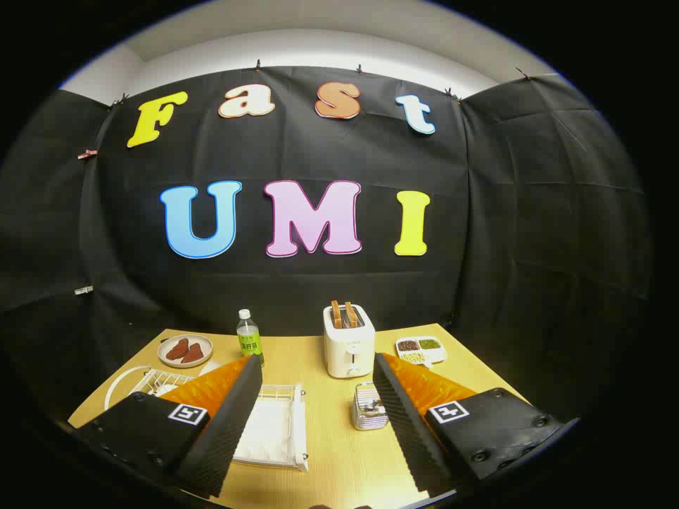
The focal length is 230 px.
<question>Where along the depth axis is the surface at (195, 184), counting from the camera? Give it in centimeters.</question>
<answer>approx. 67.6 centimeters</answer>
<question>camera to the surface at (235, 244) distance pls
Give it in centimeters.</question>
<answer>approx. 74.2 centimeters</answer>
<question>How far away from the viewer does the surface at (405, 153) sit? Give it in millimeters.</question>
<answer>approx. 871 millimeters</answer>
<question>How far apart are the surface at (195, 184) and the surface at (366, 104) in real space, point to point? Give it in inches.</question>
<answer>approx. 31.4 inches</answer>
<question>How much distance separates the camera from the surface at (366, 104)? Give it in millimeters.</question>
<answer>approx. 807 millimeters</answer>
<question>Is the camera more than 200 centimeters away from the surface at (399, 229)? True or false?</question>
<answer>false</answer>
